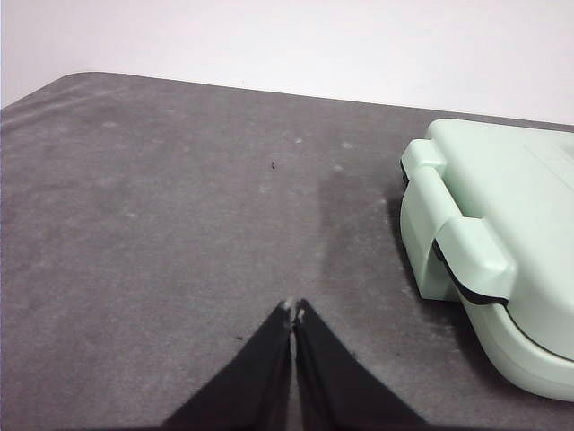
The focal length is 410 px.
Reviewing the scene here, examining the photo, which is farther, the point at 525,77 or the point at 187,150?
the point at 525,77

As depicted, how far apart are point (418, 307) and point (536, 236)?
9.7 cm

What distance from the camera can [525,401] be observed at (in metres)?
0.237

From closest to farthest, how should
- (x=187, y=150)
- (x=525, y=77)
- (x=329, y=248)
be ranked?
(x=329, y=248)
(x=187, y=150)
(x=525, y=77)

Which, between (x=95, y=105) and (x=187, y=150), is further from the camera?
(x=95, y=105)

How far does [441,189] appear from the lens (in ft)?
0.957

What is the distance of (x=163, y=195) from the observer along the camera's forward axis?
38.0cm

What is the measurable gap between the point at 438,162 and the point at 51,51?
0.641 m

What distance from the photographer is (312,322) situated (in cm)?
10.2

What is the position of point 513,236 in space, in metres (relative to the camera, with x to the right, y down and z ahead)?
(0.122, 0.012, 0.228)

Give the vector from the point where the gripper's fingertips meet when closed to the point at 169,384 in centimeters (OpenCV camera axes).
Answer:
(-6.9, 6.3, 10.0)

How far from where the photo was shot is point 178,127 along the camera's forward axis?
1.693ft

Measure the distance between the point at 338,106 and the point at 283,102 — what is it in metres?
0.088

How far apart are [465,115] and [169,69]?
49.8cm

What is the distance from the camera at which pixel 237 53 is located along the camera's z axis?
25.83 inches

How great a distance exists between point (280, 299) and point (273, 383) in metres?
0.202

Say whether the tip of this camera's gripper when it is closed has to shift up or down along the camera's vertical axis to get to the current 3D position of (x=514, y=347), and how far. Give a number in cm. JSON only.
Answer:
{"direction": "down", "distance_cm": 3.7}

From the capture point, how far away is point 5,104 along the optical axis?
2.207ft

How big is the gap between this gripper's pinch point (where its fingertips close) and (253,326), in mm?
148

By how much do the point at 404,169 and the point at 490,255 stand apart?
0.136 meters

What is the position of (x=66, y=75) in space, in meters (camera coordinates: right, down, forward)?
(-0.357, -0.221, 0.645)

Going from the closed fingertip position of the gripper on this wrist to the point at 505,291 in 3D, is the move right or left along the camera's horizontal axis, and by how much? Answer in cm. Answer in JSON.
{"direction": "right", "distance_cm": 11.0}

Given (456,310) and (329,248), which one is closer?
(456,310)

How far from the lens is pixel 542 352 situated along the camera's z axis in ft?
0.649

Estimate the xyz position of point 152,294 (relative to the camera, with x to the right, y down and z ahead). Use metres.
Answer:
(-0.095, 0.053, 0.277)

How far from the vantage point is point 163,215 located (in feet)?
1.156

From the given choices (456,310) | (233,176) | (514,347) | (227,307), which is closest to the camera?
(514,347)
